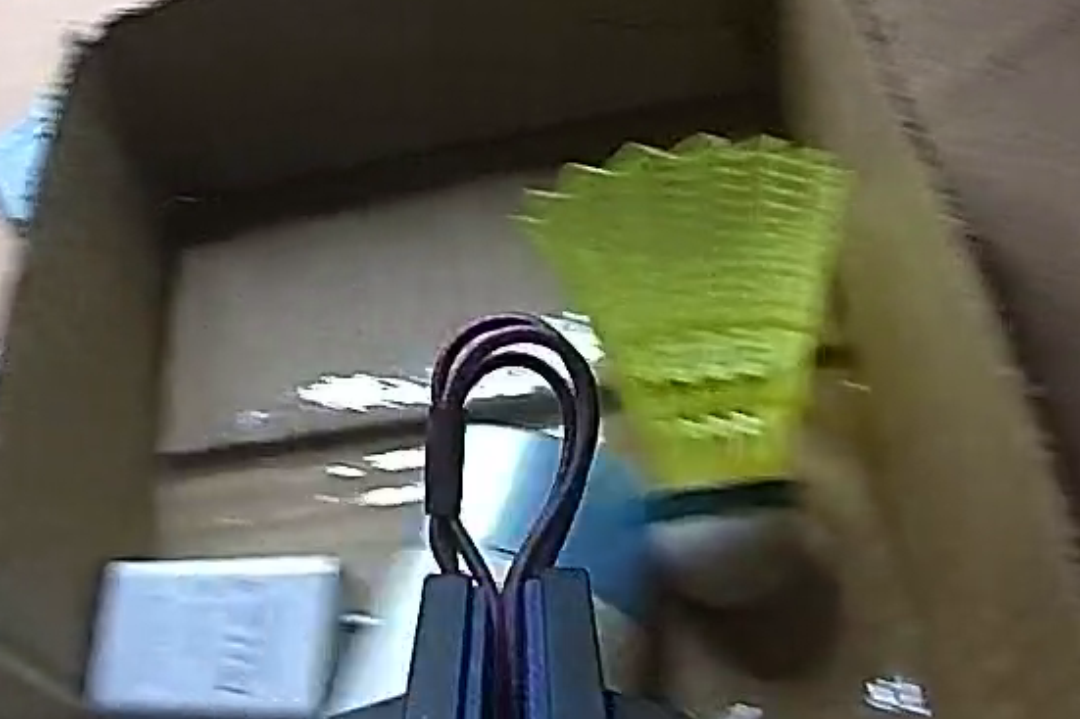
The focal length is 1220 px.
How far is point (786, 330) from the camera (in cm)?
21.2
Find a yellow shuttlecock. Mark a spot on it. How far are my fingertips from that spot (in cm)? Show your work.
Where the fingertips would meet: at (511, 632), depth ≈ 12.9 cm
Yellow shuttlecock: at (696, 257), depth ≈ 20.9 cm
Forward = object depth − fingertip depth = 20.9 − 12.9 = 8.0 cm
Right of the fingertips ≈ 3.3 cm
Down from the fingertips ≈ -4.4 cm
Distance = √(forward² + right² + down²) = √(8.0² + 3.3² + (-4.4)²) = 9.7 cm
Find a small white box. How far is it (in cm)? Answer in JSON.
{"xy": [206, 655], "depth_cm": 20.8}
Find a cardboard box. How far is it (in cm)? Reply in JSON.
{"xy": [283, 187], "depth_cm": 30.2}
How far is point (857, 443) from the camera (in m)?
0.233
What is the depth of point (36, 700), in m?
0.195
